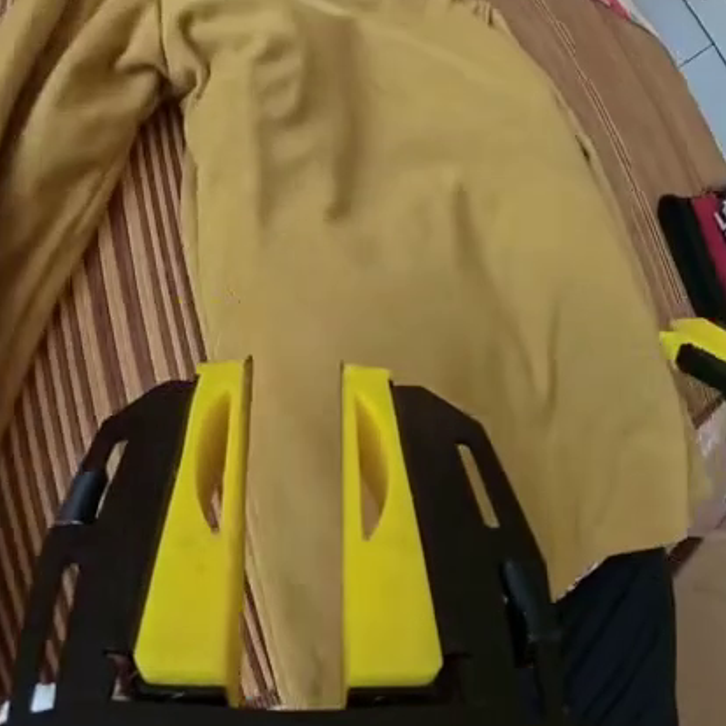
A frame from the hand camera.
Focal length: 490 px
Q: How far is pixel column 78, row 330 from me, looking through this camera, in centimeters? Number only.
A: 20.4
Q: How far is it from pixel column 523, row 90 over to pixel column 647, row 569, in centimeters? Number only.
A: 48.0
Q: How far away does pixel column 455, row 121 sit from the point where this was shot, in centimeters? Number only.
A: 35.6
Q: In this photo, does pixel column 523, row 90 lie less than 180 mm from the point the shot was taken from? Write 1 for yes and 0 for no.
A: 0
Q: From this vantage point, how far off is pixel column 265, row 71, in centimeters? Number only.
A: 27.3
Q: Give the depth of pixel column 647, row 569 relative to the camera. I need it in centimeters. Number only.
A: 45.1
